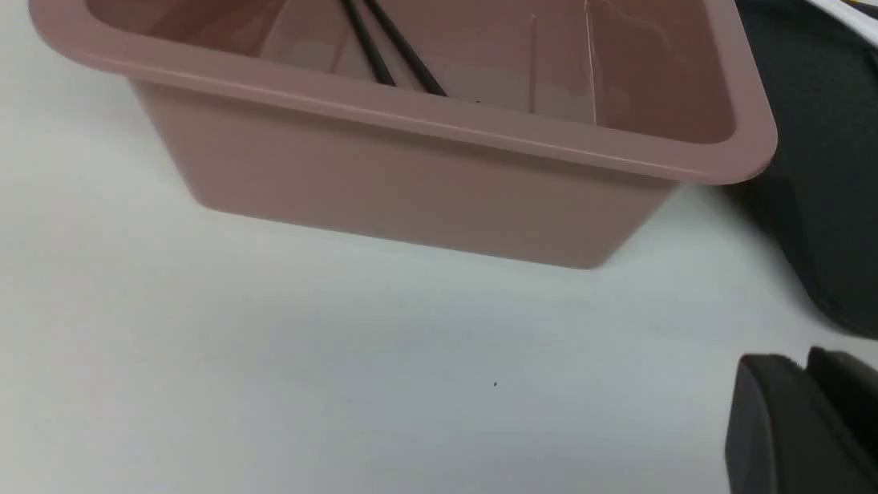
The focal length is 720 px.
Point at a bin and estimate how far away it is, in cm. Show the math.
Position in the image: (400, 171)
Opposite edges: (138, 99), (766, 99)
Size in pixels = 766 - 138 = 628 px
Real size: about 20.1 cm
Distance from the camera = focal length * real size / size in pixels = 720 * 20.1 / 628 = 23.0 cm
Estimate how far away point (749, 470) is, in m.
0.11
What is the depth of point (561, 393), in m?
0.26
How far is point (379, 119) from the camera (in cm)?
20.0
